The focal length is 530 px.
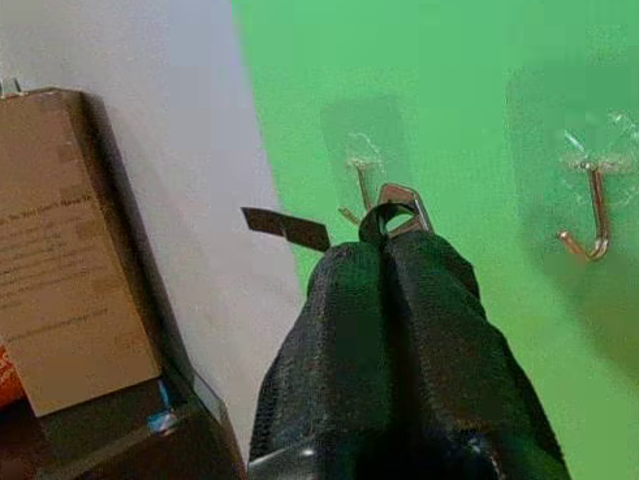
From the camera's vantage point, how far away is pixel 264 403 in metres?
0.067

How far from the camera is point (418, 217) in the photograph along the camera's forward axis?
0.389 feet

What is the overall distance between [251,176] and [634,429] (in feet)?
0.761

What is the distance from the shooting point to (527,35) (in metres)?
0.130

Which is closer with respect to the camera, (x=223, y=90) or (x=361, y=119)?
(x=361, y=119)

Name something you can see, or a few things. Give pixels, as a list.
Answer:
- key ring [396,206]

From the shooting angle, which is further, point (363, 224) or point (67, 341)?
point (67, 341)

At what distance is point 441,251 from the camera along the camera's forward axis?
0.092m

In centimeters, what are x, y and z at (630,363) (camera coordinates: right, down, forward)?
(8.3, 3.3, 14.0)

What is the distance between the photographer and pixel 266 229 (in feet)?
1.076

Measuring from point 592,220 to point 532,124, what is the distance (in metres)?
0.030

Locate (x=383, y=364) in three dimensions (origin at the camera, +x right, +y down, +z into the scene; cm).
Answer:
(0.8, 1.5, 6.5)

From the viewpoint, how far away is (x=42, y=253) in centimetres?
63.4

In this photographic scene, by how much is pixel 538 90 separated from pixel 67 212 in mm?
607

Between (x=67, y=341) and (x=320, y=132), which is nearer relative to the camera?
(x=320, y=132)

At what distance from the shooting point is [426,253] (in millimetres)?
88

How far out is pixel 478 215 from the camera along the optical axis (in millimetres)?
167
